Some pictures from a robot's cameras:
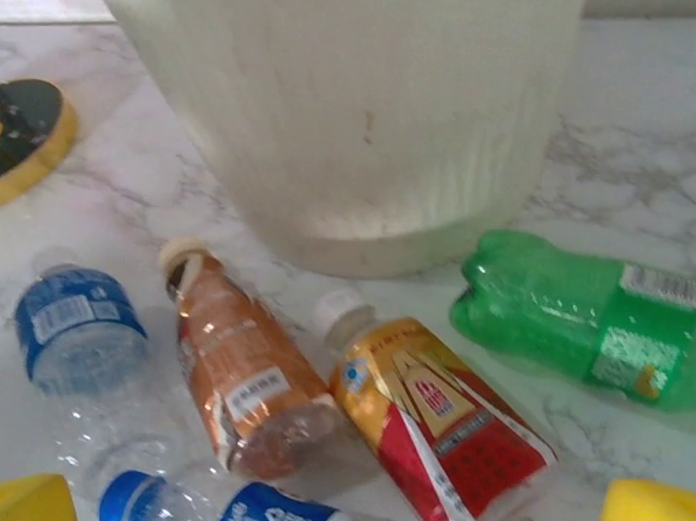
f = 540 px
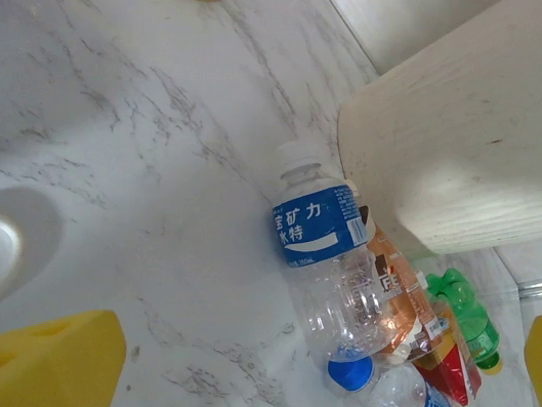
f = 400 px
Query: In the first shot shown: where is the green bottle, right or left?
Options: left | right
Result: right
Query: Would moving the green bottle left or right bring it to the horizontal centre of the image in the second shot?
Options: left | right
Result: left
